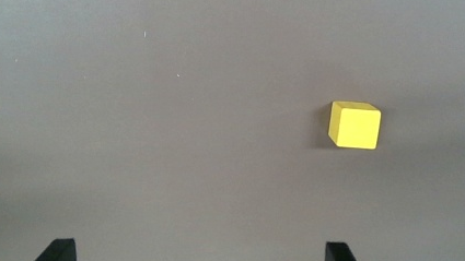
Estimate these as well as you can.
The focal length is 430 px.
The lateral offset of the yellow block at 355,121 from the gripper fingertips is 6.4 in right.
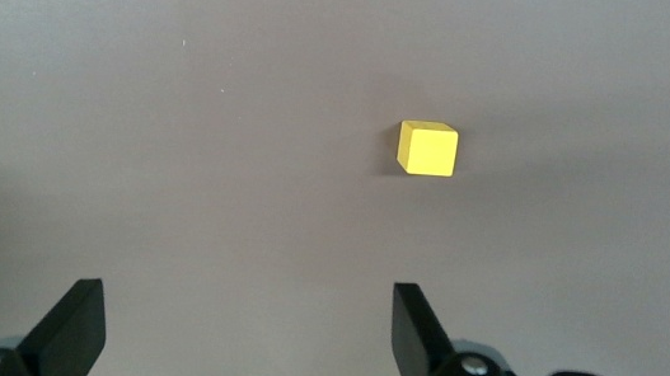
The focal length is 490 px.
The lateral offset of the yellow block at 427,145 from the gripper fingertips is 6.4 in right.
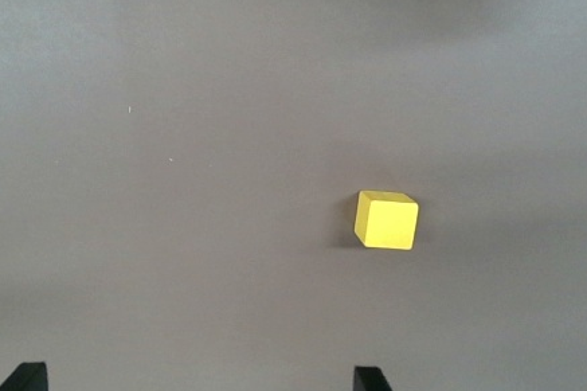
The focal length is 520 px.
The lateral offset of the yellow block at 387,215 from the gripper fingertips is 6.4 in right.
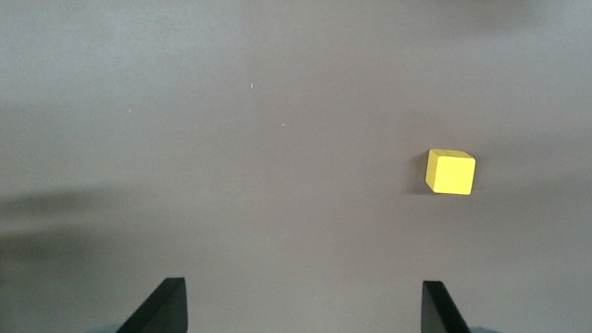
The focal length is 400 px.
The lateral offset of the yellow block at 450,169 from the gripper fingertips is 6.4 in right.
